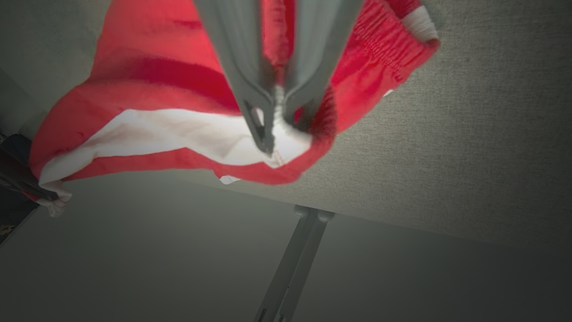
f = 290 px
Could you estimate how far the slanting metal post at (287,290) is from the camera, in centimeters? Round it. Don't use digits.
sixty-two centimetres
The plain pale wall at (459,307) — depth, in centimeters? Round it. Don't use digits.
forty-nine centimetres
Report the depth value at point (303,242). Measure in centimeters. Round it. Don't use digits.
sixty-eight centimetres
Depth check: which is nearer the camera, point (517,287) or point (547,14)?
point (547,14)
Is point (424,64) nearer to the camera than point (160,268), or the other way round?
point (424,64)
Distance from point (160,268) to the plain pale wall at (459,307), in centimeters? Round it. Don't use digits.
sixty-nine centimetres
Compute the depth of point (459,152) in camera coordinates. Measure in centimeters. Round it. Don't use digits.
twenty centimetres
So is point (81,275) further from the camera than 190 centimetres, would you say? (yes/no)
no
